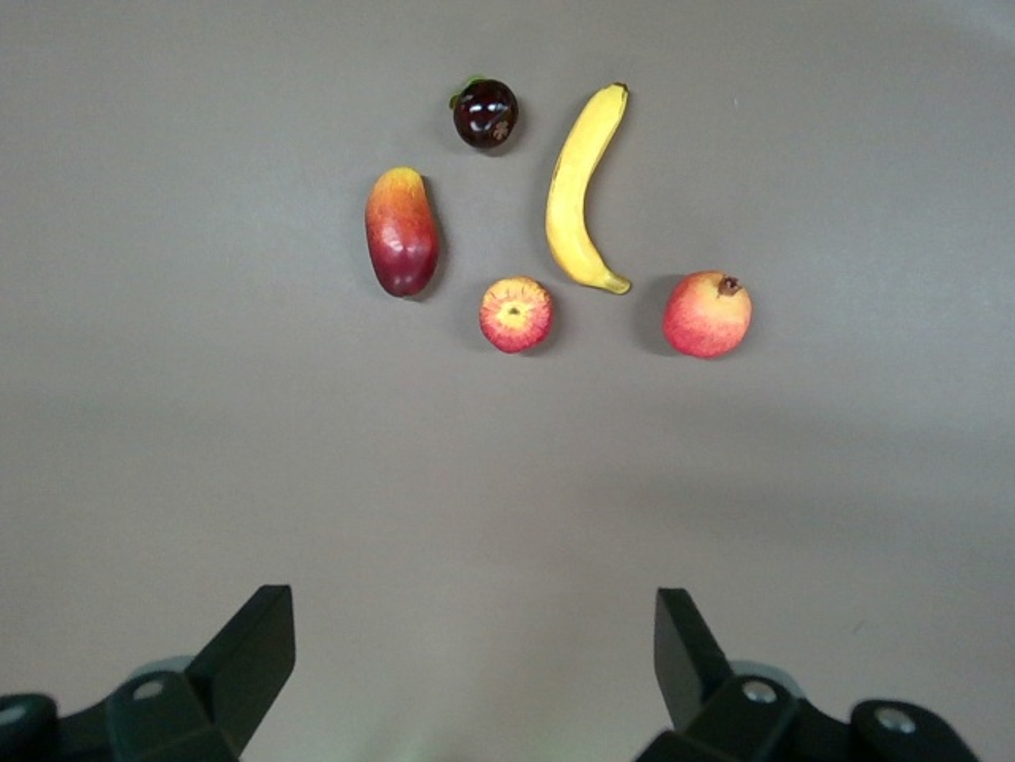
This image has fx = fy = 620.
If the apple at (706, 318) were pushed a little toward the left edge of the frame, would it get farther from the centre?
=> no
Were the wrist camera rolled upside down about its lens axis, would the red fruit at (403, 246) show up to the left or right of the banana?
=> right
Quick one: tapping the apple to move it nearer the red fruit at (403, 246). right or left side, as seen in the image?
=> right
